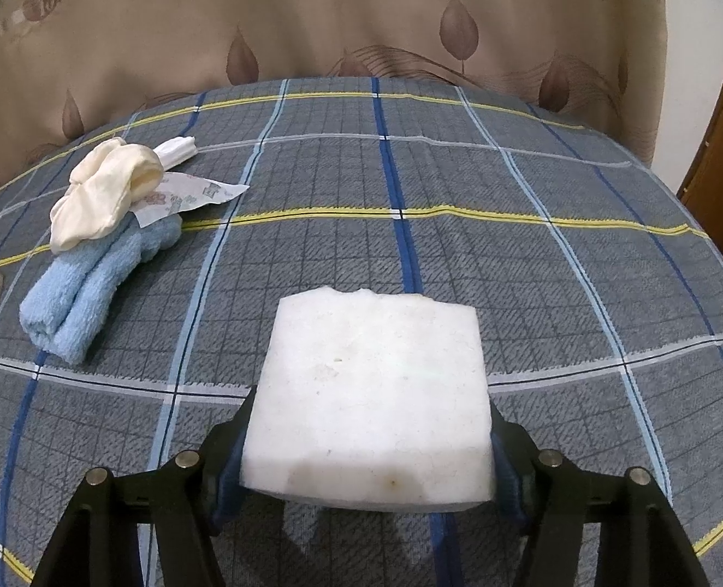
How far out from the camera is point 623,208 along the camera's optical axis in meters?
0.215

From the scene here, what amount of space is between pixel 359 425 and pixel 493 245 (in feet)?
0.440

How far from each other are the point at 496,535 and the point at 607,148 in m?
0.424

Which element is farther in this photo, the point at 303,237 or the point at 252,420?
the point at 303,237

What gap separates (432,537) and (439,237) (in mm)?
148

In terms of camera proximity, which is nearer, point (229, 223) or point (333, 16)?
point (229, 223)

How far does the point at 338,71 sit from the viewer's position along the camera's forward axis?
1.155ft

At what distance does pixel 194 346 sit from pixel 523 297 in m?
0.158

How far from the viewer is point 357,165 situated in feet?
0.763

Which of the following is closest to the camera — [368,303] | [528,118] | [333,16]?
[368,303]

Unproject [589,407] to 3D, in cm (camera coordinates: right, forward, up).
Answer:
(9.8, 11.4, -4.8)

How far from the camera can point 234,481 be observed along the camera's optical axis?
7.3 centimetres

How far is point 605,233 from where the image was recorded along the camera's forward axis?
0.631ft

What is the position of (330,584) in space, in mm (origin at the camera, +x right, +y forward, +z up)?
(-10, 76, -91)

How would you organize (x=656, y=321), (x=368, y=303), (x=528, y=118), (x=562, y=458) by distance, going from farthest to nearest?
(x=528, y=118) > (x=656, y=321) > (x=368, y=303) > (x=562, y=458)

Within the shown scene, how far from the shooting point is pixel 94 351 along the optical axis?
13.2 cm

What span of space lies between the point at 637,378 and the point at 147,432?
0.736 ft

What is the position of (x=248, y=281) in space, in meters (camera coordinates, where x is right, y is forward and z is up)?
(-0.056, 0.161, 0.006)

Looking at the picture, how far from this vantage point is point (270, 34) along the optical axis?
11.79 inches

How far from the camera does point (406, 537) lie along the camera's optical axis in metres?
0.087

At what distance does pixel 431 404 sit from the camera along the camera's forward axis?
93 mm
